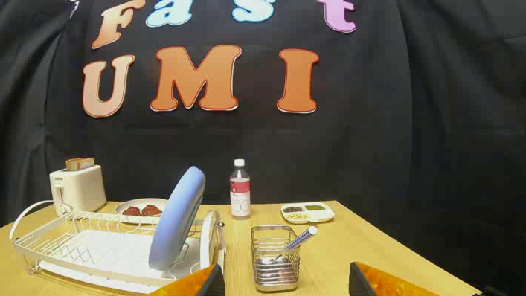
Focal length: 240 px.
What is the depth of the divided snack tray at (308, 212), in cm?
71.1
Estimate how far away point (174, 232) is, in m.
0.271
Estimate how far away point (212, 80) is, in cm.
83.3
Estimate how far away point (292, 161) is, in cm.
90.8
